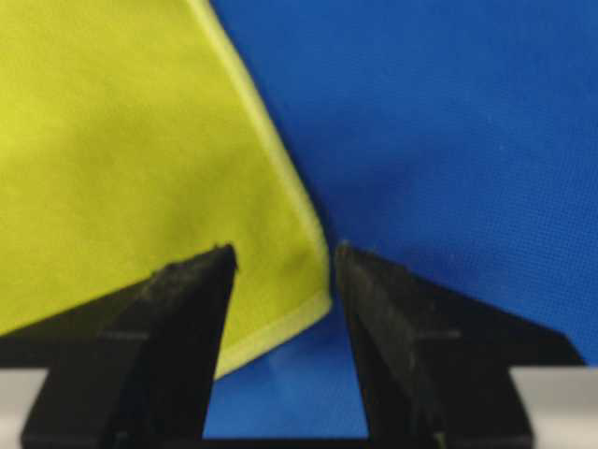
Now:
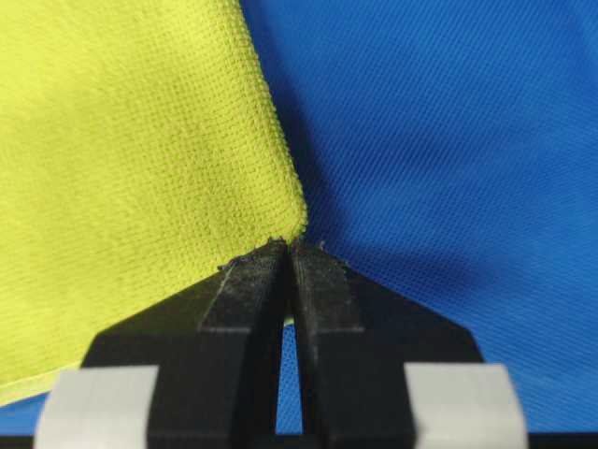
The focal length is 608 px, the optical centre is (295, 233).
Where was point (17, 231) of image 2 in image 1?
out of view
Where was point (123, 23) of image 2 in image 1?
out of view
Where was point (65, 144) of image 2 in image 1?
out of view
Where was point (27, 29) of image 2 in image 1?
out of view
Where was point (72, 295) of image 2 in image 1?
out of view
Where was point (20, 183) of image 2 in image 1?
out of view
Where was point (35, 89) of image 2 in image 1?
out of view
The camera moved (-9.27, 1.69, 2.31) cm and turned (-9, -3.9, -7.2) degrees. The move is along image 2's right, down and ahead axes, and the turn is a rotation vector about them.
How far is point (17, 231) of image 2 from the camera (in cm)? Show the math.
Match in image 1: out of view, so can't triangulate
Depth by eye ≈ 17.2 cm
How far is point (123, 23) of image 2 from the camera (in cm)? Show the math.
Match in image 1: out of view, so can't triangulate
Depth by eye ≈ 17.7 cm
